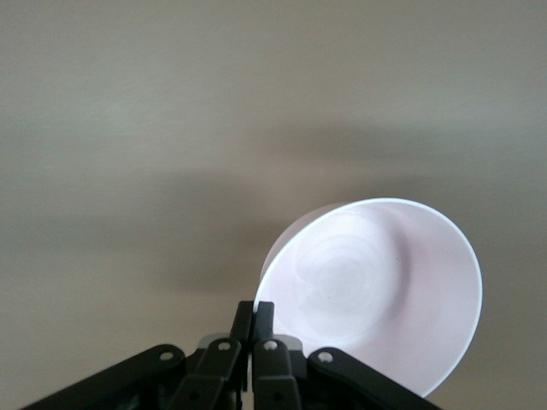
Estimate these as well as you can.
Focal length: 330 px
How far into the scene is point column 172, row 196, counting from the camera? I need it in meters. Roughly 0.305m.
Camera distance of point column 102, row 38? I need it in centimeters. Roughly 27.3cm.
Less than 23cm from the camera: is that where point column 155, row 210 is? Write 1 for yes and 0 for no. 0
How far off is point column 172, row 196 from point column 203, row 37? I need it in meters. Roughly 0.140m.
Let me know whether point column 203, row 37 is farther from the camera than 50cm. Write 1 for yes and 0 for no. 0
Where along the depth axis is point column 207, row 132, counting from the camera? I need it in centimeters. Roughly 29.5cm.
